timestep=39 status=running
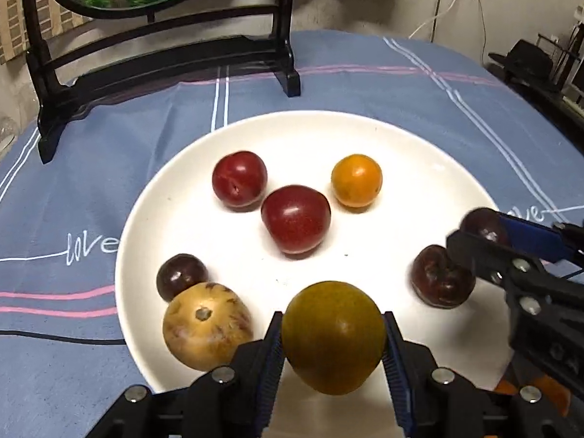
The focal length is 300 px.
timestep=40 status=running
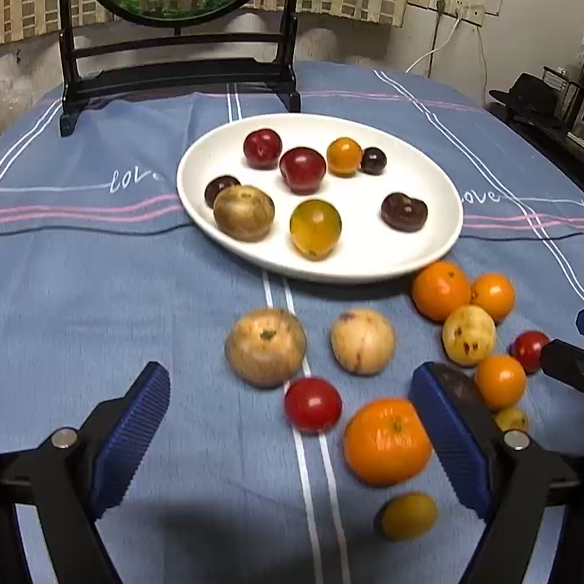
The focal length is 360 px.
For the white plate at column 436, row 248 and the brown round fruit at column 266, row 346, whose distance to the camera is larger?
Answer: the white plate
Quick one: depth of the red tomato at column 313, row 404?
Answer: roughly 169mm
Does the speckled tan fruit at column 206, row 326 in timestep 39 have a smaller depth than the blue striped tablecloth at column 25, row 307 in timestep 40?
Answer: yes
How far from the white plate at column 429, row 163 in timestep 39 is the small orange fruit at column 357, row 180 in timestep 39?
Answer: roughly 78mm
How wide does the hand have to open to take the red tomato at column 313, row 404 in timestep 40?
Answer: roughly 30mm
